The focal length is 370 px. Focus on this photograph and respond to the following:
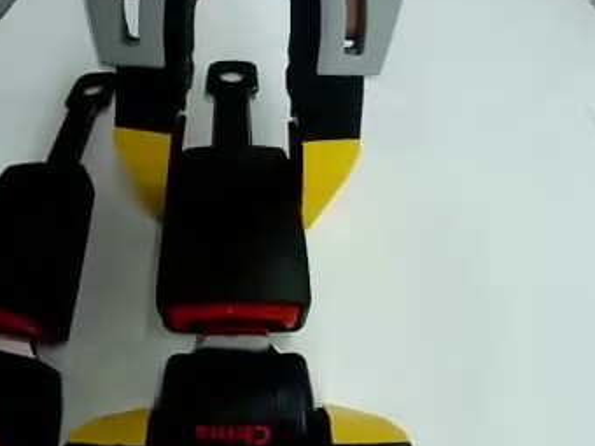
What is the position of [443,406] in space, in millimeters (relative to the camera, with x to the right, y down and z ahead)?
(68, 76, 139)

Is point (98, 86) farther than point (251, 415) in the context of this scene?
Yes

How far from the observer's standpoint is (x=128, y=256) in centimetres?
14.6

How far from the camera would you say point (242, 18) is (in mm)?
241

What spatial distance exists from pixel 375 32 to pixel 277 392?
118mm

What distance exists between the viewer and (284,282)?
119 mm

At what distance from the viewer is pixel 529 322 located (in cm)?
16.9

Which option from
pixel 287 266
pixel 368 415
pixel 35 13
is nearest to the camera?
pixel 368 415

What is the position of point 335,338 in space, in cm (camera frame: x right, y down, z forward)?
(1.6, 4.6, 14.6)

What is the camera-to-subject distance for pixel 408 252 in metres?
0.174

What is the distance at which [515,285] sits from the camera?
0.586 feet

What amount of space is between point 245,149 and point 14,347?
121mm

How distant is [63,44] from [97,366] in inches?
8.96

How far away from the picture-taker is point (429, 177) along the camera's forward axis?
0.664 feet

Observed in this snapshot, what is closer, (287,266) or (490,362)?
(287,266)

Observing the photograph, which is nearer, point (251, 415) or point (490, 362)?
point (251, 415)

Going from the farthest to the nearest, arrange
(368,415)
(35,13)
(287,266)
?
(35,13) > (287,266) > (368,415)

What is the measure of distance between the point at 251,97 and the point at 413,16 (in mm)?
211

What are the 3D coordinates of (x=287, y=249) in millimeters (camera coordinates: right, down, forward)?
(-3, 9, 126)

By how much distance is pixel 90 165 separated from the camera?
165 mm

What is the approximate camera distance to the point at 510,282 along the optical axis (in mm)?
179

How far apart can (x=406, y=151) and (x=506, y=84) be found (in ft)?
0.503

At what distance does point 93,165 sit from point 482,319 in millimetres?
209
